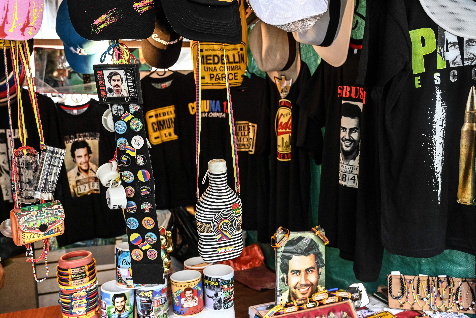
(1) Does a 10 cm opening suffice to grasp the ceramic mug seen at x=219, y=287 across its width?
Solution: yes
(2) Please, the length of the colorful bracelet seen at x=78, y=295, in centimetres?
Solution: 7.8 cm
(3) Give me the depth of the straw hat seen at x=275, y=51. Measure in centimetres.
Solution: 127.2 cm
